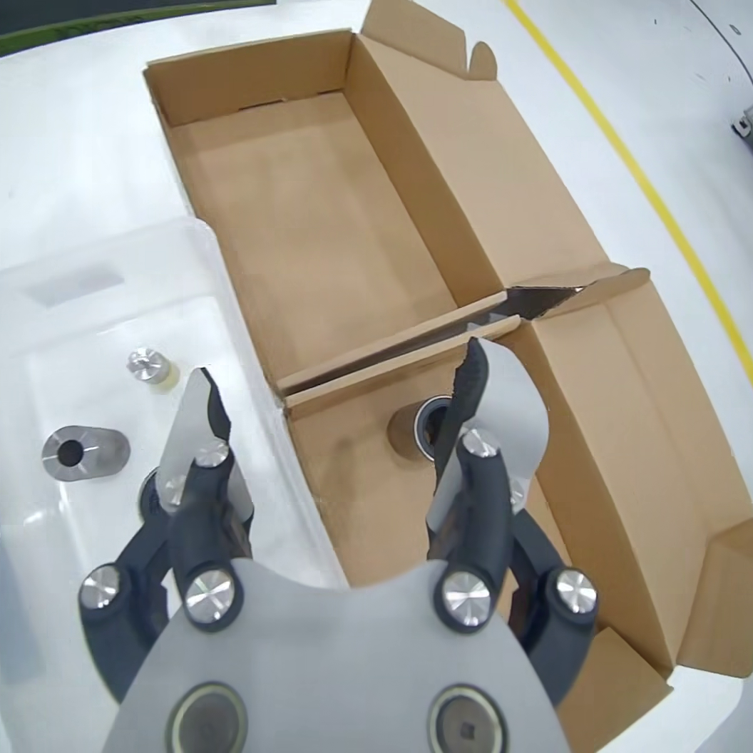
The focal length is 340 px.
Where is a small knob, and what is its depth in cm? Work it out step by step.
Pixel: (146, 364)
Endpoints: (129, 356), (167, 375)
Size in pixels = √((167 − 129)² + (375 − 356)²) = 42 px
True size ≈ 2.9 cm
Distance from the camera = focal length × true size / size in pixels = 340 × 2.9 / 42 = 23.5 cm
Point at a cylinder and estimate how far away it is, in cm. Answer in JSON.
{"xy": [83, 452], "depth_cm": 23.8}
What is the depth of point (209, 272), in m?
0.295
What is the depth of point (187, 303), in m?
0.312
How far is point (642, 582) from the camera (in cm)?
25.3
